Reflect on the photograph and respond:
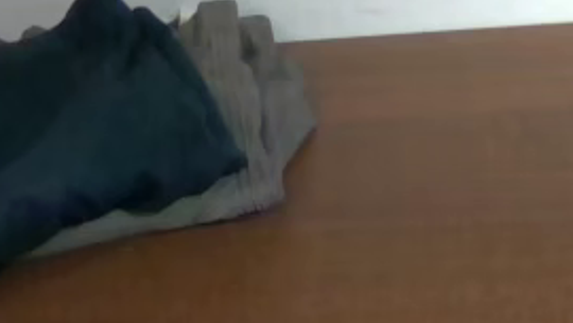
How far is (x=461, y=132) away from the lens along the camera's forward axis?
1.506ft

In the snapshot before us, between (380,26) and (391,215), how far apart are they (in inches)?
10.41

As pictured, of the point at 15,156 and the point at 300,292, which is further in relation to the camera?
the point at 15,156

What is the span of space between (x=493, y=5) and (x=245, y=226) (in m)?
0.318

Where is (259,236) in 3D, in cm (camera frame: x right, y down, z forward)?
(-1.3, 4.2, 40.3)

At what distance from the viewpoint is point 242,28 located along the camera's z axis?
0.586 metres

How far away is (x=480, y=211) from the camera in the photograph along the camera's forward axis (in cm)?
38.6

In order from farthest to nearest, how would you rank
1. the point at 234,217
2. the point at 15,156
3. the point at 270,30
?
1. the point at 270,30
2. the point at 234,217
3. the point at 15,156

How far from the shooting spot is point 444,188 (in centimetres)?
41.0

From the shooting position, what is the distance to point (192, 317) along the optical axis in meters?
0.359

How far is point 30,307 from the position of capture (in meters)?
0.388

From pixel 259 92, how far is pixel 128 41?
3.86 inches

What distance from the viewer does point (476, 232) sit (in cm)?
37.1

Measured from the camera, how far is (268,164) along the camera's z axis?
1.398 ft

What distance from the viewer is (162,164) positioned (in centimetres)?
39.7

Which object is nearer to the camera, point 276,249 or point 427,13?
point 276,249

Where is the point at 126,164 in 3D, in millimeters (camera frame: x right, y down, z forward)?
(-83, 1, 390)

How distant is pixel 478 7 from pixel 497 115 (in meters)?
0.161

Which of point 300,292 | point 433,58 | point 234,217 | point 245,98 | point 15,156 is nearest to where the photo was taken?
point 300,292

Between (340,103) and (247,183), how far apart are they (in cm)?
13.9

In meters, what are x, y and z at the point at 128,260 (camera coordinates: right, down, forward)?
(-0.085, 0.054, 0.408)

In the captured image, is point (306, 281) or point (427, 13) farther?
point (427, 13)

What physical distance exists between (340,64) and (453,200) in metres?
0.213
